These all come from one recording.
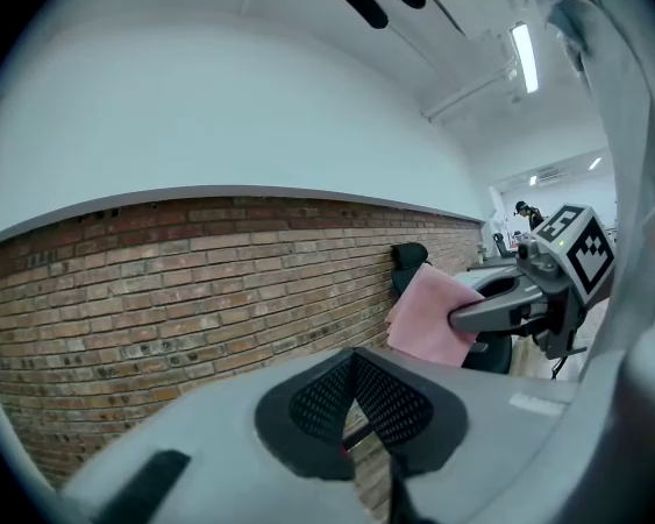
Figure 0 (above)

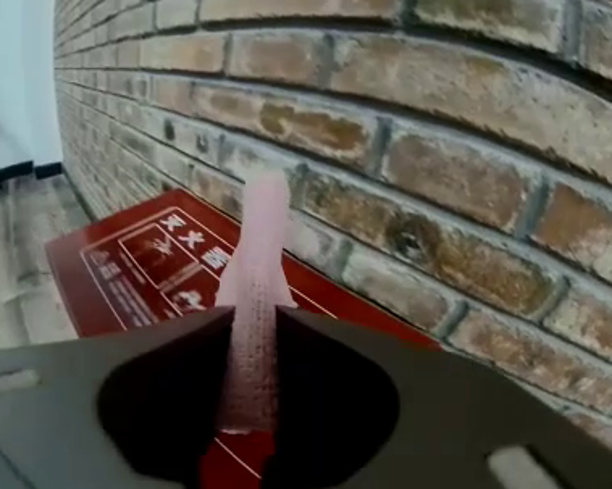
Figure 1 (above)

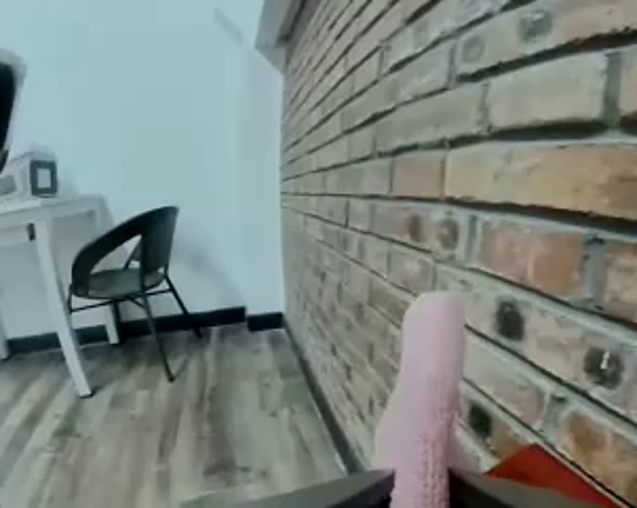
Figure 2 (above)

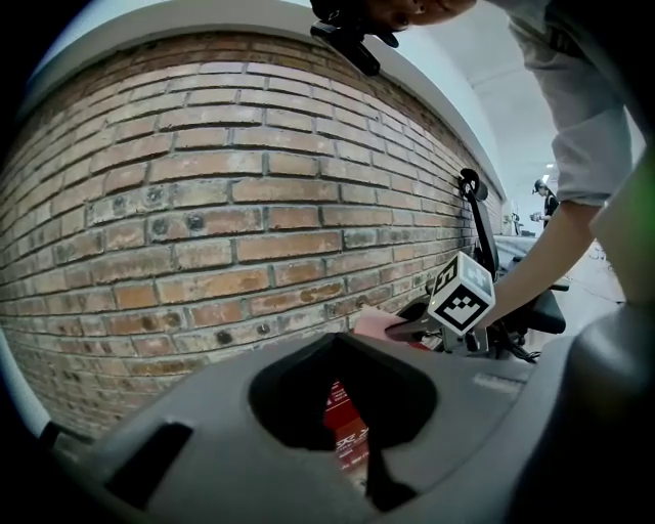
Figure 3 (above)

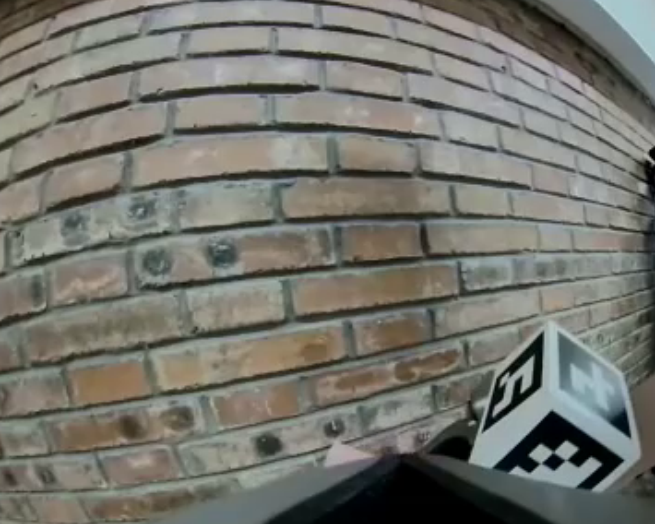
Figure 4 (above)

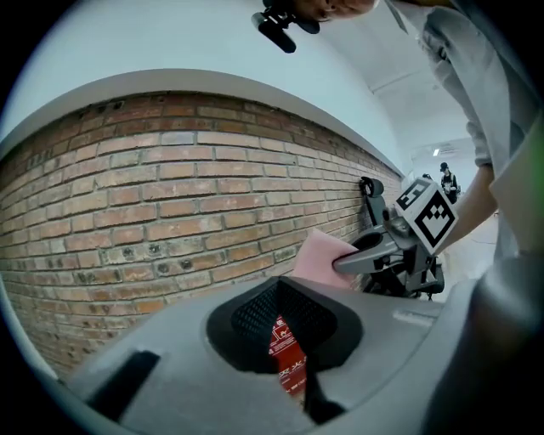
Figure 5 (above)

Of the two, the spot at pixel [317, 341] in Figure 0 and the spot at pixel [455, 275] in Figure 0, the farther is the spot at pixel [455, 275] in Figure 0.
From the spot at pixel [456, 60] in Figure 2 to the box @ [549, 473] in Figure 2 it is 0.372 meters.
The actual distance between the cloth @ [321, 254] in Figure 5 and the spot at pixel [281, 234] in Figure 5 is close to 0.329 meters.
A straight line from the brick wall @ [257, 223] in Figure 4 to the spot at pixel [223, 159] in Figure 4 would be 0.089 meters long.
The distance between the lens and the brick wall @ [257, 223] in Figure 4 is 0.337 meters.
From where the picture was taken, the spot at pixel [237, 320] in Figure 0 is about 0.648 meters away.
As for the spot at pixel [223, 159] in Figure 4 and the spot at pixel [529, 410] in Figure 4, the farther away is the spot at pixel [223, 159] in Figure 4.
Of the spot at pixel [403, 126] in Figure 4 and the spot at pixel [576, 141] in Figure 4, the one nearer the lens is the spot at pixel [403, 126] in Figure 4.
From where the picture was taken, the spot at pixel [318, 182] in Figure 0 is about 0.754 meters away.
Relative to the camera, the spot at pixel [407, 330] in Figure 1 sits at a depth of 0.215 meters.
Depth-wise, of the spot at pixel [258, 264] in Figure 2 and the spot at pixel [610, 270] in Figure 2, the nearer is the spot at pixel [610, 270] in Figure 2.
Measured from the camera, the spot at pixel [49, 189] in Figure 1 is 0.951 meters away.
